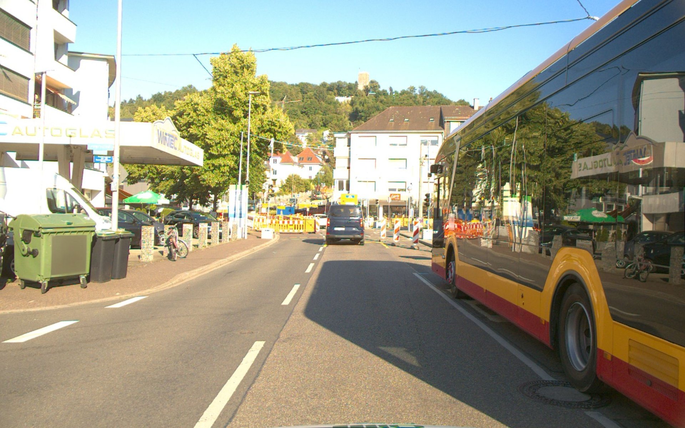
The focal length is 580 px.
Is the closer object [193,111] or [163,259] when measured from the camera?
[163,259]

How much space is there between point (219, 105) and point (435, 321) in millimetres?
39637

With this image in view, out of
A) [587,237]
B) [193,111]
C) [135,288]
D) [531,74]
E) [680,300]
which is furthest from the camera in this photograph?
[193,111]

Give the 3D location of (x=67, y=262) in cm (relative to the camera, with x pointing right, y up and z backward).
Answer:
(-558, -98, -1145)

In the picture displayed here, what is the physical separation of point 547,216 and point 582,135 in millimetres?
3885

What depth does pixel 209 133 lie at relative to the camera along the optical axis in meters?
42.4

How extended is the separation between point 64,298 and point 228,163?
3350 centimetres

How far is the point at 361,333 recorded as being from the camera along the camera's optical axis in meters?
7.47

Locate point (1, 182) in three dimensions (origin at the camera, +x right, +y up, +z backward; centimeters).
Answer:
(-904, 70, -1503)

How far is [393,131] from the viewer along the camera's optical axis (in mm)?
78475

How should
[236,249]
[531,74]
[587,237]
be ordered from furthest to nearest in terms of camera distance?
[236,249] > [531,74] > [587,237]

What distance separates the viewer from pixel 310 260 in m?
19.5

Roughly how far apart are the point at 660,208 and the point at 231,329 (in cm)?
559

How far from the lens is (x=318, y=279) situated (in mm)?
13816

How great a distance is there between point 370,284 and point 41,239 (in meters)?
6.68

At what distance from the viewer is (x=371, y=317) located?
8569 millimetres

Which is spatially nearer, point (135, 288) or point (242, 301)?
point (242, 301)

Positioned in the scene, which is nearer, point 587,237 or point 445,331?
point 587,237

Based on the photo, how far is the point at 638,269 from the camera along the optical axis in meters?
4.13

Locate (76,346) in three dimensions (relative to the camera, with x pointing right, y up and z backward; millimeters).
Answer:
(-3095, -1476, -6556)

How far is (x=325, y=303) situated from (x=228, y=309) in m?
1.67

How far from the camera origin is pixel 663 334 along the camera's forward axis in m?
3.85

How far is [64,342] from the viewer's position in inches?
269
